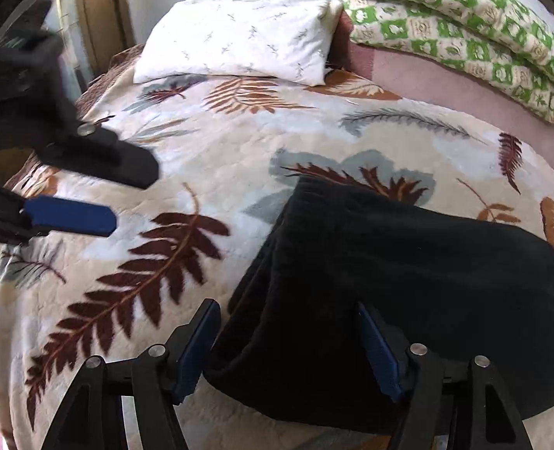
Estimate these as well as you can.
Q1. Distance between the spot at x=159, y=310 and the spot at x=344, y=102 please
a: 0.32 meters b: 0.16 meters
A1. a

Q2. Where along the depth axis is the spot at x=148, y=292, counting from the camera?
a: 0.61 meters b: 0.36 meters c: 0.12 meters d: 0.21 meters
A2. c

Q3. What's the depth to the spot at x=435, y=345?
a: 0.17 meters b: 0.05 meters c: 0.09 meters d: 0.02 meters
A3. c

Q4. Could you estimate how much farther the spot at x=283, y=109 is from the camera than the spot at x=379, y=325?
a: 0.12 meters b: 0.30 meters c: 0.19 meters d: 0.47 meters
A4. c

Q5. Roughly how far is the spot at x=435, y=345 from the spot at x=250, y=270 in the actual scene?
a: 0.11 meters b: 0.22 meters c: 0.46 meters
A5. a

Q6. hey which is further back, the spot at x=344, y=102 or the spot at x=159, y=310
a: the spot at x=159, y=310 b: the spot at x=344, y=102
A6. b

